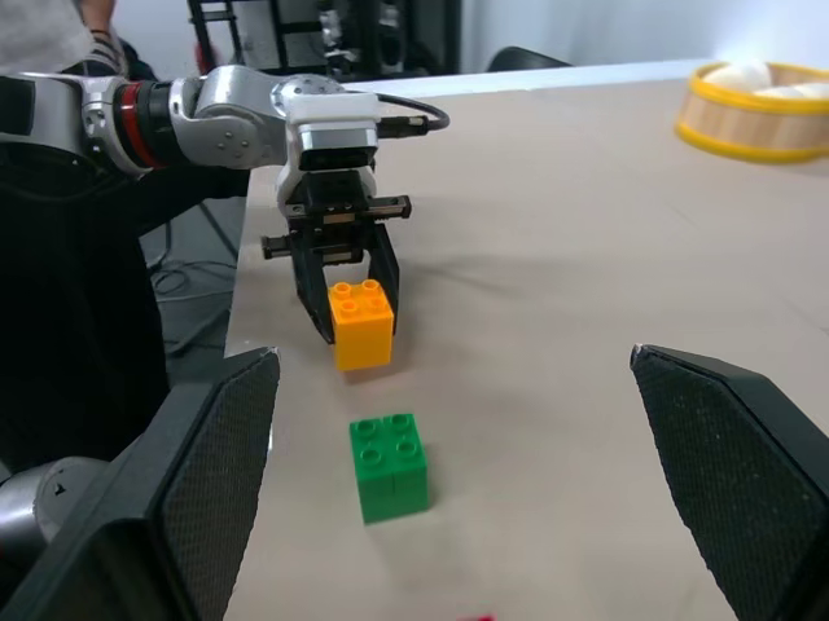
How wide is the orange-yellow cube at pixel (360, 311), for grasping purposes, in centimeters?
The orange-yellow cube at pixel (360, 311): about 3cm.
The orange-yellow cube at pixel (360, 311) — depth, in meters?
About 0.28m from the camera.
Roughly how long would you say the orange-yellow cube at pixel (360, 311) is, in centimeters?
5cm, roughly.
